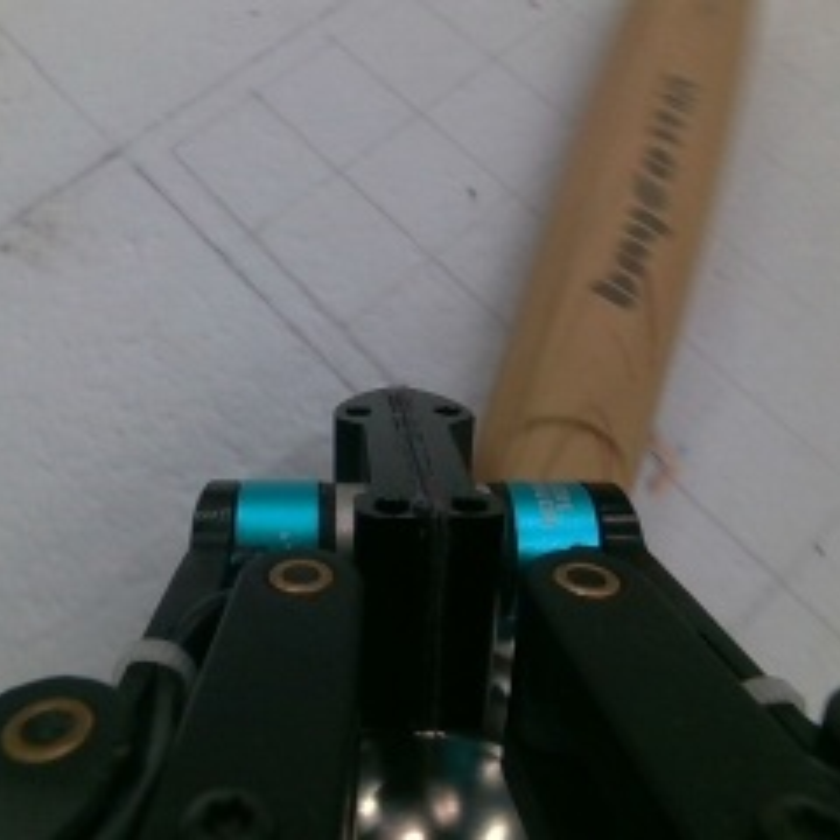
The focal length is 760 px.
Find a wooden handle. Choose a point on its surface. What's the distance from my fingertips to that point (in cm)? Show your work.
Where the fingertips would meet: pixel (387, 470), depth ≈ 11.4 cm
Wooden handle: pixel (582, 376), depth ≈ 10.8 cm
Ahead = object depth - fingertip depth = 10.8 - 11.4 = -0.6 cm
Right of the fingertips ≈ 2.7 cm
Down from the fingertips ≈ -1.4 cm
Distance = sqrt(ahead^2 + right^2 + down^2) = sqrt((-0.6)^2 + 2.7^2 + (-1.4)^2) = 3.1 cm
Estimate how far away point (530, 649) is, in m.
0.07
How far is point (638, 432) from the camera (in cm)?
11.5
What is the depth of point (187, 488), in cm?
11.6
